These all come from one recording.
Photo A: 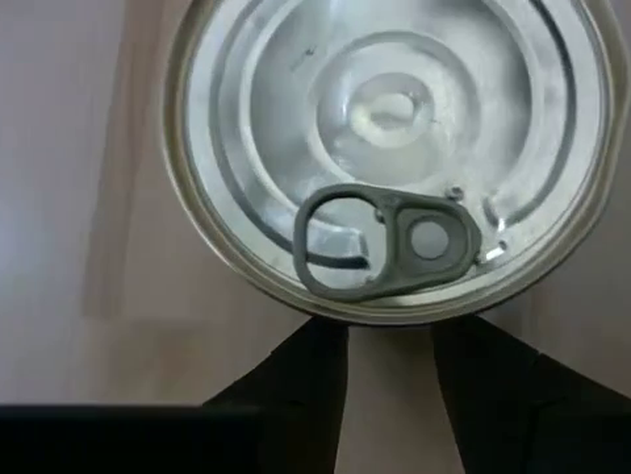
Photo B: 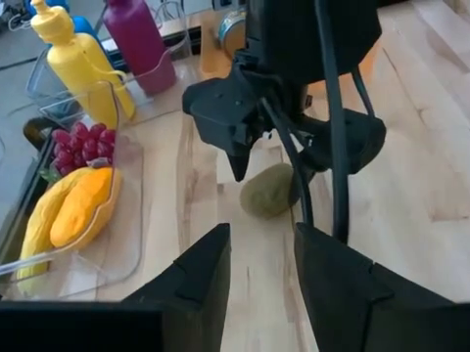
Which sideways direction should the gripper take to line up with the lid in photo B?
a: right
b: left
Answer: b: left
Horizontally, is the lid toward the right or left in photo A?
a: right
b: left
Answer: a: right
